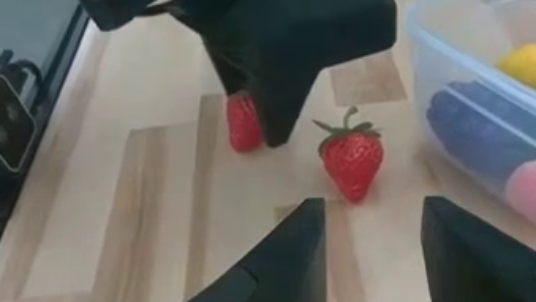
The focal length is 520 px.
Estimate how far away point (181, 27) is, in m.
0.408
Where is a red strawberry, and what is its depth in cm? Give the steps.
Position in the image: (241, 111)
Edges: (238, 94), (247, 150)
Size in pixels = sqrt((247 - 238)**2 + (150 - 94)**2) = 57 px
Real size ~ 3.3 cm
Distance = focal length * real size / size in pixels = 520 * 3.3 / 57 = 30.1 cm
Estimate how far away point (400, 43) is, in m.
0.380
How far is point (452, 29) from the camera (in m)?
0.286
